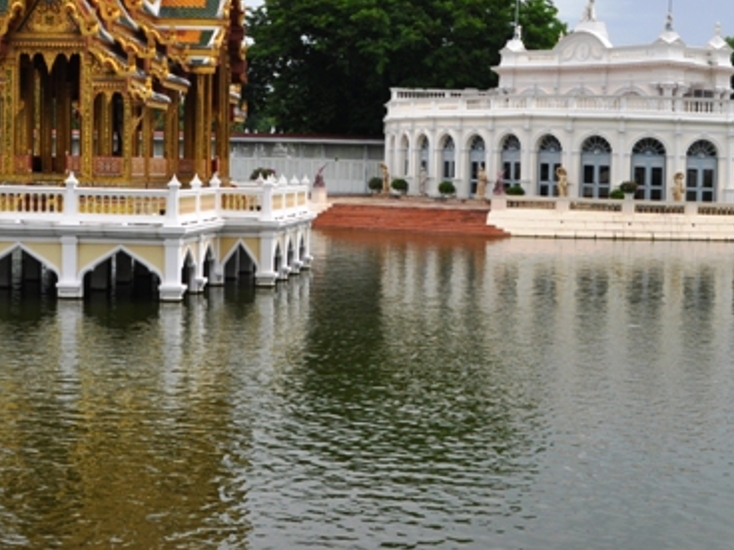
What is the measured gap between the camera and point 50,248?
23438 millimetres

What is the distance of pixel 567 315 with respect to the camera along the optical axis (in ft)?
75.0

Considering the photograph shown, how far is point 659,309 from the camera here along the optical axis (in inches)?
950

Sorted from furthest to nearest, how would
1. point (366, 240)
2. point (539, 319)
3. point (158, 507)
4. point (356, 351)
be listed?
point (366, 240) → point (539, 319) → point (356, 351) → point (158, 507)

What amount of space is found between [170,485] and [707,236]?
114ft

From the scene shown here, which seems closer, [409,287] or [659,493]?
[659,493]

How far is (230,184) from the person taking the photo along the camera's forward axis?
27353 millimetres

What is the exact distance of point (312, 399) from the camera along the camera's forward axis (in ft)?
49.1

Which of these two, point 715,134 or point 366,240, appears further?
point 715,134

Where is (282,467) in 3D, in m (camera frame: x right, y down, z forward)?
(-0.74, 1.72, 11.98)

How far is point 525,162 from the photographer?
52.7 meters

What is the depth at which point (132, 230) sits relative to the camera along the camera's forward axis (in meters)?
23.0

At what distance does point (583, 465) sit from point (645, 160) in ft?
136

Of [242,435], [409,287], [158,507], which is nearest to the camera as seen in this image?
[158,507]

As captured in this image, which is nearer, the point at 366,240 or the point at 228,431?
the point at 228,431

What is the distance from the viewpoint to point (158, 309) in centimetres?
2213

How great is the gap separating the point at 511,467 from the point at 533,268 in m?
20.5

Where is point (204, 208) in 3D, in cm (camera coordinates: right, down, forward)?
(-301, -126, 2486)

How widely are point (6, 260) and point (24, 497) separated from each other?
14.8 metres

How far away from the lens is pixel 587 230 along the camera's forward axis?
43801 mm

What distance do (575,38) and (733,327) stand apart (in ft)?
134

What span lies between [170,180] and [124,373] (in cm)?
811

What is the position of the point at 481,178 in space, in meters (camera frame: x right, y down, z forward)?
(4.71, -3.97, 53.18)
